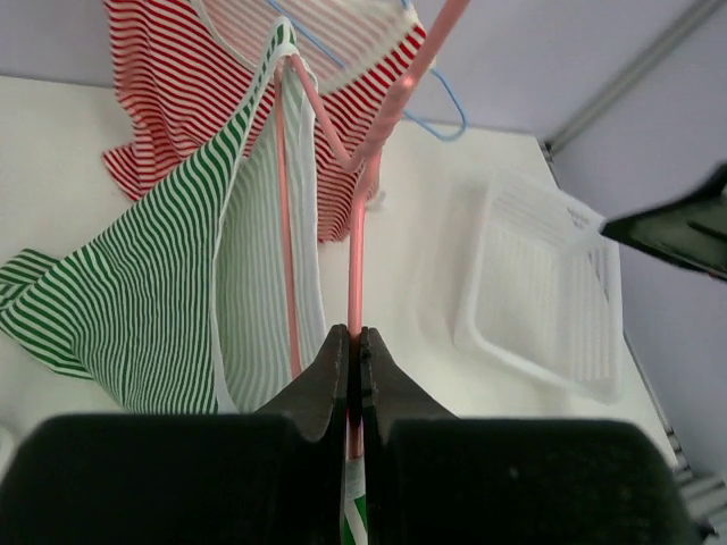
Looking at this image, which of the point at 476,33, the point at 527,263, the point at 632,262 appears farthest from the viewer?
the point at 632,262

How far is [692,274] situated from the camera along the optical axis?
784 mm

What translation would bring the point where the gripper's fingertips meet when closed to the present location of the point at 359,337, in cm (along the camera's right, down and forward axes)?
(0.0, -0.2, -2.2)

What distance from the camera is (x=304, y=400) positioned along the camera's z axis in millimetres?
84

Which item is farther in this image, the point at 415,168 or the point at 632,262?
the point at 632,262

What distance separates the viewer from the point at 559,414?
697 mm

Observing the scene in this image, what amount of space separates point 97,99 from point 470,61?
60.3 cm

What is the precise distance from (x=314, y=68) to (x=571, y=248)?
0.612 metres

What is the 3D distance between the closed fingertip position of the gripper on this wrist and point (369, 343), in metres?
0.029

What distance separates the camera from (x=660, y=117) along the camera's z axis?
0.823 metres

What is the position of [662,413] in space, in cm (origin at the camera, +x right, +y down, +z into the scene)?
(55.3, 25.5, 81.3)

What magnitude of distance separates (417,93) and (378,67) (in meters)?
0.467

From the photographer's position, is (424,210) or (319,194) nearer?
(319,194)

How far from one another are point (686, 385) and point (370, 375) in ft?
3.074

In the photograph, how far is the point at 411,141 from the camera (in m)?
0.839

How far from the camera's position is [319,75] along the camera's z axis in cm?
41.6

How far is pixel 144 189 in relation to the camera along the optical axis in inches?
22.39

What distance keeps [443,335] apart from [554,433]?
660 mm

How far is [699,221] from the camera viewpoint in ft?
0.990

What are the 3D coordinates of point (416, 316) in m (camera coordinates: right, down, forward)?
(0.078, 0.060, 0.677)

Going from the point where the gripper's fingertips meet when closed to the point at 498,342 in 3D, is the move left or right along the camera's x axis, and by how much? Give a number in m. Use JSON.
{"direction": "right", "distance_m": 0.214}

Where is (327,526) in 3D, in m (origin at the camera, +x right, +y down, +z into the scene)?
(-0.006, 0.037, 0.065)

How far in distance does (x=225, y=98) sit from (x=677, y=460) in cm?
91.7

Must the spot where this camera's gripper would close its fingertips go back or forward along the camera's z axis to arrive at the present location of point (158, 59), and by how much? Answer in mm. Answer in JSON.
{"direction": "forward", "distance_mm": 310}

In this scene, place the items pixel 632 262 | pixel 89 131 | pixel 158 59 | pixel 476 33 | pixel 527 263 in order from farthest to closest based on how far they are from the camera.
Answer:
pixel 632 262 → pixel 527 263 → pixel 476 33 → pixel 89 131 → pixel 158 59

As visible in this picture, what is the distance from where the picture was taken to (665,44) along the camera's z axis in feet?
2.631
